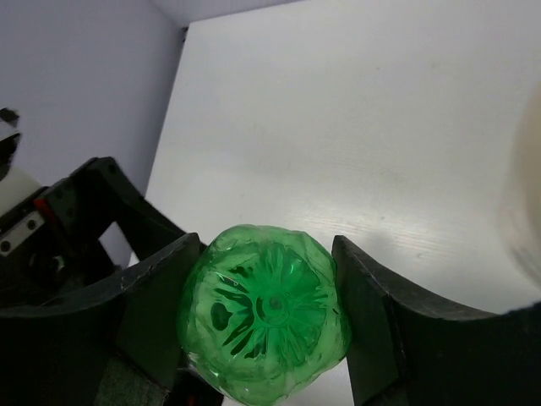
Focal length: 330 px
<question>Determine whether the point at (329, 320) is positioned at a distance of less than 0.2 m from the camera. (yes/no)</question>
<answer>Yes.</answer>
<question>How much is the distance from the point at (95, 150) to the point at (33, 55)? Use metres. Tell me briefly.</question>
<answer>Straight line: 0.201 m.</answer>
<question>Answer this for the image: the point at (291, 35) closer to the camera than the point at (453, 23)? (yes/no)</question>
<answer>No.</answer>
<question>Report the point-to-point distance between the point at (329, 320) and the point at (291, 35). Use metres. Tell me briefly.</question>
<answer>About 0.613 m apart.</answer>
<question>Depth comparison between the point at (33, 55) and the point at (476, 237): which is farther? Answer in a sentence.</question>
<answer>The point at (33, 55) is more distant.</answer>
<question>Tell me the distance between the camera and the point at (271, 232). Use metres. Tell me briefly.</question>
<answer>0.128 m from the camera.</answer>
